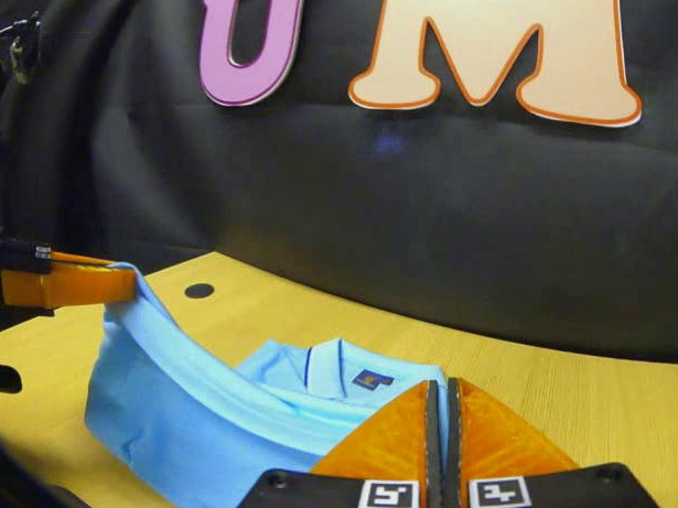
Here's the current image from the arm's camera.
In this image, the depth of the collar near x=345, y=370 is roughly 41.7 cm.
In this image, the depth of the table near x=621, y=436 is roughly 23.8 cm.
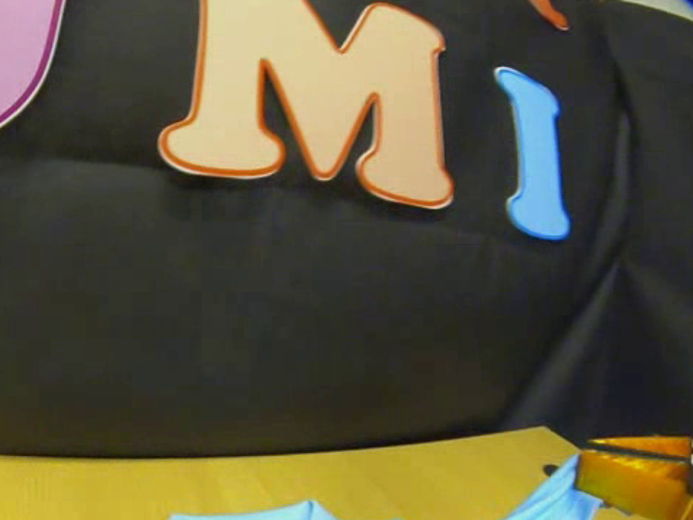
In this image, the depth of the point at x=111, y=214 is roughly 34.2 cm.
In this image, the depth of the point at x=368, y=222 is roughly 47.6 cm.
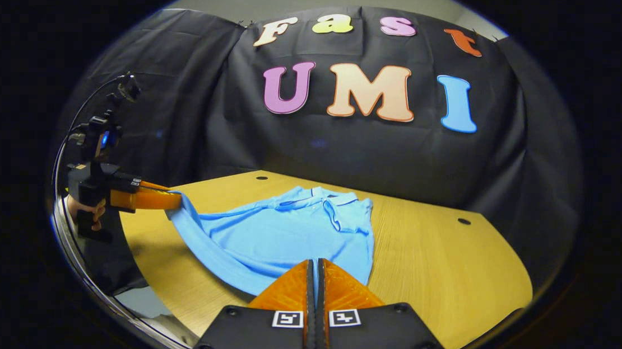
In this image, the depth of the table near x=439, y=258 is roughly 26.4 cm.
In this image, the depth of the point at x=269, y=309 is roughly 6.6 cm.
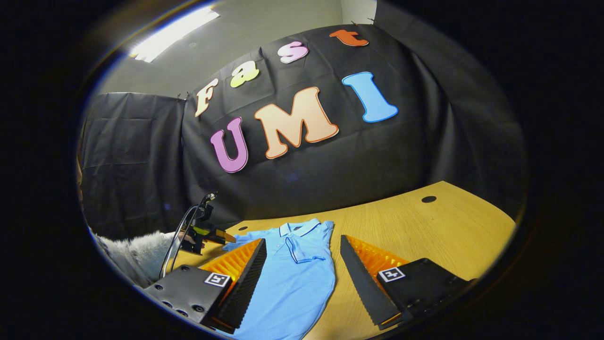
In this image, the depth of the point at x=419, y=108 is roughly 46.4 cm.
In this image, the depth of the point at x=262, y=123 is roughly 71.6 cm.
